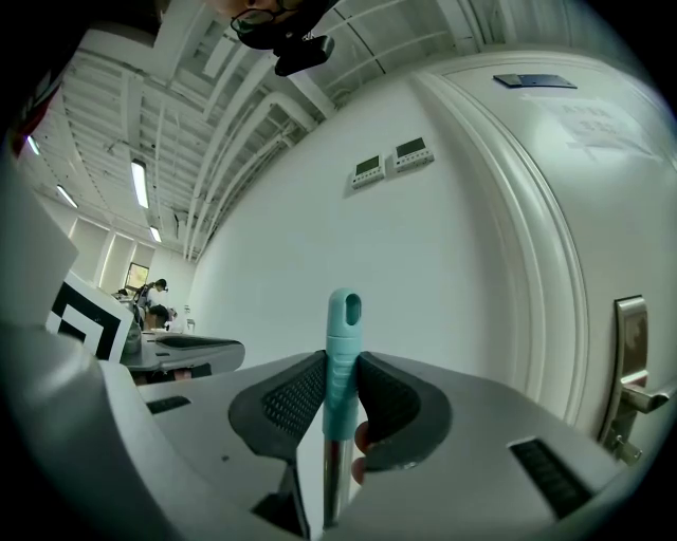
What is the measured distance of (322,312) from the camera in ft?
1.067

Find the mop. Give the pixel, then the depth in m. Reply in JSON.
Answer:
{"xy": [343, 328], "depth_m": 0.098}

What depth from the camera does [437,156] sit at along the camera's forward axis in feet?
0.864

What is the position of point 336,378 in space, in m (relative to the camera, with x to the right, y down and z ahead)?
(-0.002, 0.073, 0.095)

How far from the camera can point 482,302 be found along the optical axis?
16.6 cm

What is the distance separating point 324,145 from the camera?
0.626 meters

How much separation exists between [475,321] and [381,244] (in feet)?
0.640

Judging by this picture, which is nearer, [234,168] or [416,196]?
[416,196]

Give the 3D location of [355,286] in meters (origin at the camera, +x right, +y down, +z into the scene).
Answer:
(0.029, 0.030, 0.295)

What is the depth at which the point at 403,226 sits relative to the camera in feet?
0.889

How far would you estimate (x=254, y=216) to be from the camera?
0.901 metres

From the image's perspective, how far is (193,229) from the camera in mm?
2327

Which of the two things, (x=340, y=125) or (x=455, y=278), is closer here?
(x=455, y=278)

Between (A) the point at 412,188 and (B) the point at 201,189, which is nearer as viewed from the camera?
(A) the point at 412,188

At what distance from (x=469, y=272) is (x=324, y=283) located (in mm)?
268

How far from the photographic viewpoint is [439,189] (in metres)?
0.246

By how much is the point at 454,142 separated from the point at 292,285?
0.521 m

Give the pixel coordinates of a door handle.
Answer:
(633, 365)

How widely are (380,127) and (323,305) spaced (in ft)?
1.908
